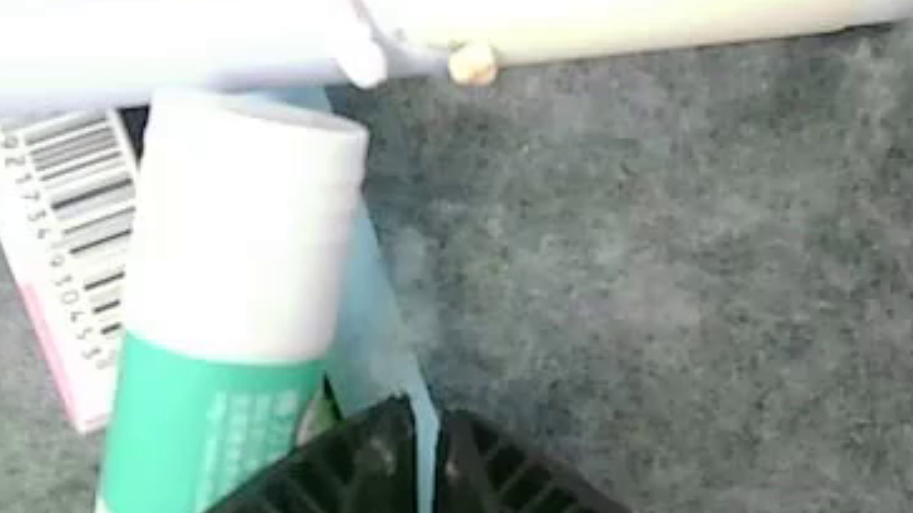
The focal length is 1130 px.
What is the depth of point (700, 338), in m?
0.141
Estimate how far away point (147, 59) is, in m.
0.113
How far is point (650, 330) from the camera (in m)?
0.141
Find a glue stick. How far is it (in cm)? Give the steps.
Pixel: (250, 182)
Edges: (124, 339), (323, 367)
Size in the image = sqrt((323 - 124)^2 + (367 - 339)^2) = 201 px
Physical size ≈ 1.8 cm
Distance from the camera = focal length * physical size / size in the image = 1130 * 1.8 / 201 = 10.1 cm
